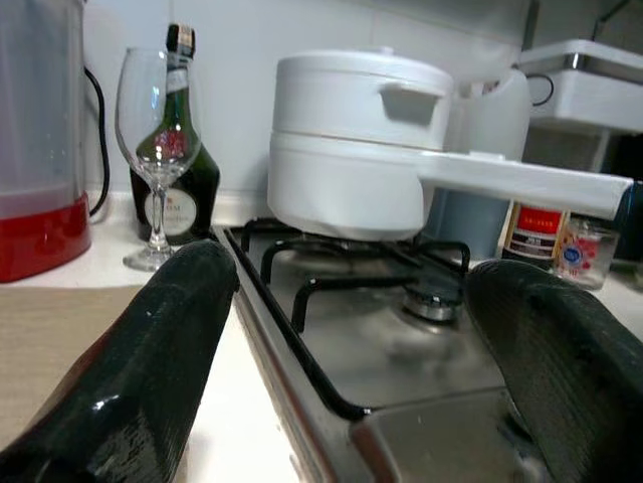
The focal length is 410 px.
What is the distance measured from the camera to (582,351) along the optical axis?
62 mm

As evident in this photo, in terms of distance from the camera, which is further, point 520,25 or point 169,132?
point 520,25

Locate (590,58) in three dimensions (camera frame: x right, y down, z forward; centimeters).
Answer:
(43.5, -29.1, 66.2)

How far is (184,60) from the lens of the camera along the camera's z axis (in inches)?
15.45

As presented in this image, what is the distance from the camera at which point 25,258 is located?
1.115 feet

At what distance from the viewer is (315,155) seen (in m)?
0.400

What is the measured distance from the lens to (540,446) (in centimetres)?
7.6

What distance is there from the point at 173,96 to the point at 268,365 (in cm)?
27.9

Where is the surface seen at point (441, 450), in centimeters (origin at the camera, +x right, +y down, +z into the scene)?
(5.1, 9.2, 17.5)

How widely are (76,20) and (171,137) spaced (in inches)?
5.06

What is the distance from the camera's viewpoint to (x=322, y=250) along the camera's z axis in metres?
0.462

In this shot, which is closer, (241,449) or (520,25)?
(241,449)

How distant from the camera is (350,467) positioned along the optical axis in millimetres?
167

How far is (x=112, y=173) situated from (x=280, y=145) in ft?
0.846

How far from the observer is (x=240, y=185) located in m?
0.605

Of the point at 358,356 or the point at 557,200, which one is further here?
the point at 557,200

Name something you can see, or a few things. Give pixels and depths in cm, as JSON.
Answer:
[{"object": "dark green bottle", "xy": [204, 185], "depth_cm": 47.7}, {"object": "gas hob", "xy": [403, 341], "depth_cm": 28.6}]

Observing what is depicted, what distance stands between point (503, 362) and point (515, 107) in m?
0.534
